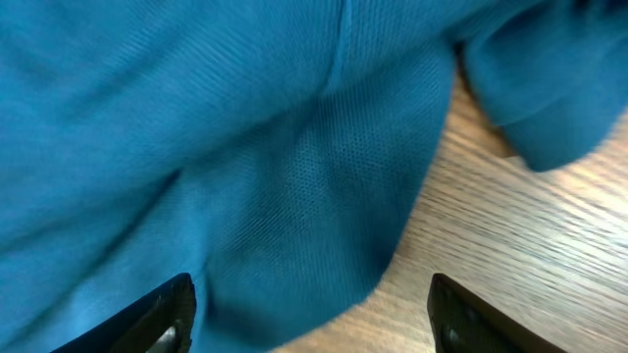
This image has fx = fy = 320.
Prompt: In the wrist camera image, does the gripper need to move up or down to point straight at the blue cloth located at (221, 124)?
Response: Up.

Prompt: Report the depth value at the blue cloth.
Response: 73mm.

Prompt: right shift needed to reach the blue cloth? (Y/N)
Response: N.

